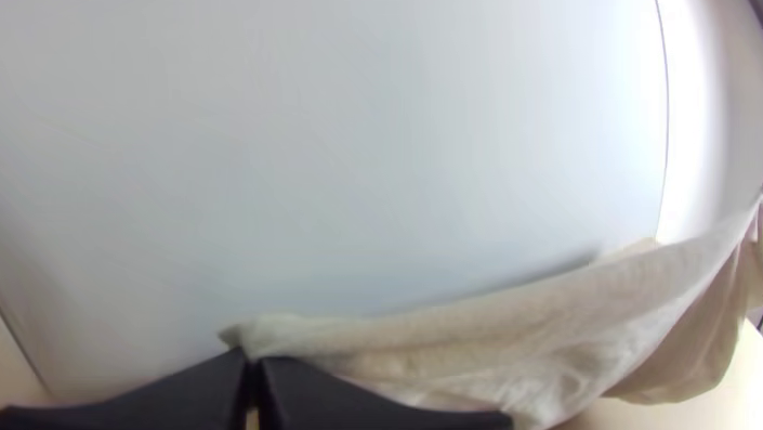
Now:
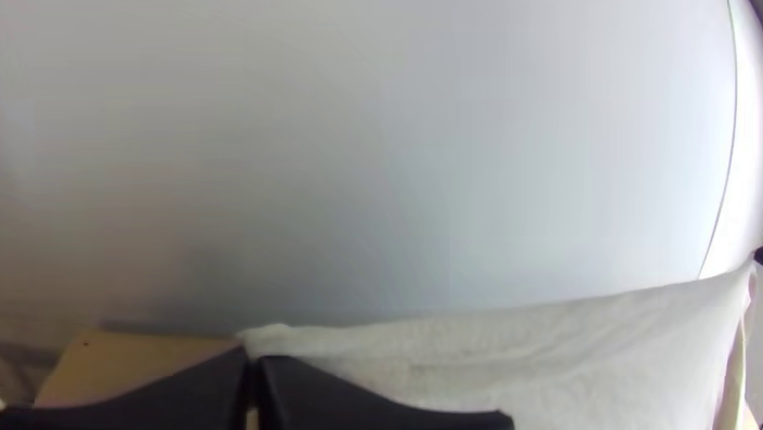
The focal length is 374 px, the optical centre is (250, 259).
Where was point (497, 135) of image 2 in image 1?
[428, 165]
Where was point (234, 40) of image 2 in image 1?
[212, 157]
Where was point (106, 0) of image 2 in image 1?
[103, 143]
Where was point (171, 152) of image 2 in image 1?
[188, 248]
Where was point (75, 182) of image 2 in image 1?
[118, 284]
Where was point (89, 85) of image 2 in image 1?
[110, 211]
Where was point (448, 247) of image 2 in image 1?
[412, 258]
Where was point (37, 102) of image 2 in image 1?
[69, 231]
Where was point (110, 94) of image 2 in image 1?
[130, 216]
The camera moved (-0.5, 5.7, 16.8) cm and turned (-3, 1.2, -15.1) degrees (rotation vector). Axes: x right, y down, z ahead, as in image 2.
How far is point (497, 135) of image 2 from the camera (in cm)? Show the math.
In image 1: (428, 165)
Lens distortion: too large to triangulate
Depth by eye ≈ 39.5 cm
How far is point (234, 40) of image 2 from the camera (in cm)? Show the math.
In image 1: (212, 157)
Lens distortion: too large to triangulate
Depth by eye ≈ 38.2 cm
